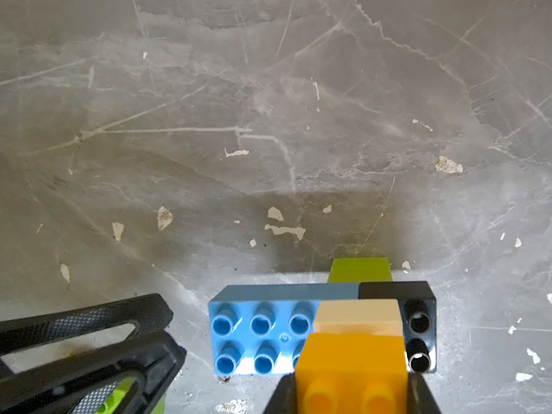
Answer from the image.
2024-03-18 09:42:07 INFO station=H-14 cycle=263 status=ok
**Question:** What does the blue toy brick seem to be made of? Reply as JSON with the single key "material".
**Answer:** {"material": "plastic"}

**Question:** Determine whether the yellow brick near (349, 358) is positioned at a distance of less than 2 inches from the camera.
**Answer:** No

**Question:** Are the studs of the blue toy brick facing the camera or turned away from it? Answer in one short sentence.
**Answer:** The studs of the blue brick are facing the camera.

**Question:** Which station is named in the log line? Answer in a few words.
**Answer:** H-14

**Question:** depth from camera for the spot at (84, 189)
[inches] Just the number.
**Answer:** 8.8

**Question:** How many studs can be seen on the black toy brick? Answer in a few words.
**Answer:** Two studs

